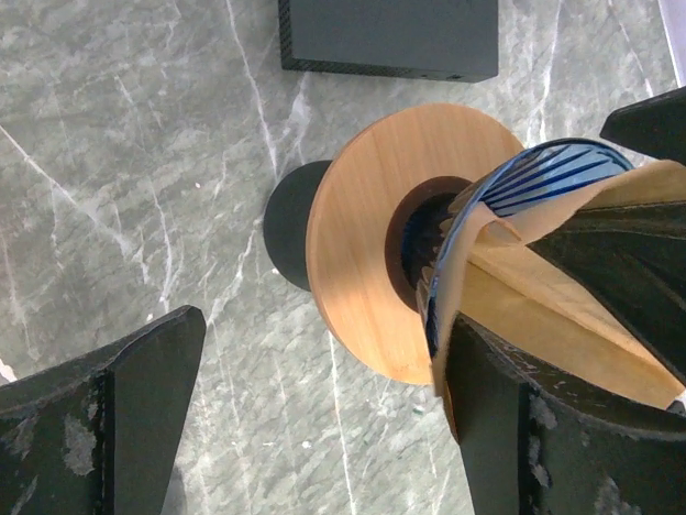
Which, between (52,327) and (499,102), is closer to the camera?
(52,327)

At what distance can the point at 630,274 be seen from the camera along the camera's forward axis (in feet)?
0.48

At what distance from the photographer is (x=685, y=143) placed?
19.1 centimetres

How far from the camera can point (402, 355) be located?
199mm

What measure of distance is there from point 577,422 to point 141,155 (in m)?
0.28

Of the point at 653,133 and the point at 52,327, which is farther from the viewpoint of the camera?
the point at 52,327

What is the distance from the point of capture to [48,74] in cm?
25.8

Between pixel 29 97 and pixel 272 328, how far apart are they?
0.644ft

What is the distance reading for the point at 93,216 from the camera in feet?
0.90

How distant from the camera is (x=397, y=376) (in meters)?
0.20

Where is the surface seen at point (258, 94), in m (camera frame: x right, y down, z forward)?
(-0.054, -0.105, 0.305)

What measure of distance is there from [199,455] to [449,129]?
0.26 metres

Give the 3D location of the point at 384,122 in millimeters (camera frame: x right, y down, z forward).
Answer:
(16, -52, 185)

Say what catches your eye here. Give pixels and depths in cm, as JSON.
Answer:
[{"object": "blue ribbed dripper", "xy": [534, 175], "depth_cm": 14.5}, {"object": "round wooden stand", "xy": [358, 252], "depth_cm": 18.6}]

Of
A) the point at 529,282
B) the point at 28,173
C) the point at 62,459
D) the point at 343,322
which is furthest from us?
the point at 28,173

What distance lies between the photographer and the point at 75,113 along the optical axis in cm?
26.5

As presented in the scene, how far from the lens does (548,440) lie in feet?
0.24

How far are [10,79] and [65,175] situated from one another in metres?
0.06
